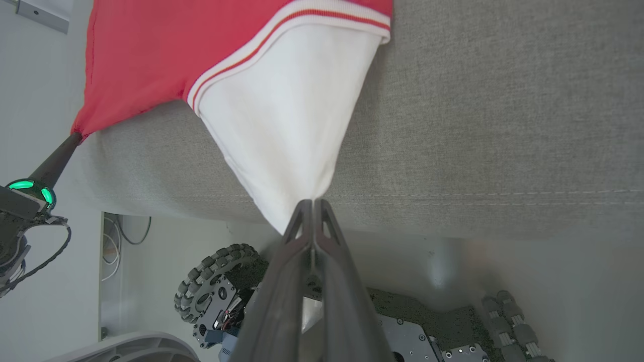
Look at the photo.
Find the distance between the spot at (186, 84) and the camera. Tell me briefly. -> The depth is 205 millimeters.
What is the depth separation between the spot at (255, 252) and the spot at (144, 311), the farther of the two? Tell me briefly. -> Depth difference is 330 millimeters.
distance from camera to the spot at (387, 107)? Tell me briefly. -> About 152 millimeters from the camera.
Check: the spot at (210, 331) nearer than 900 millimeters to camera? -> Yes
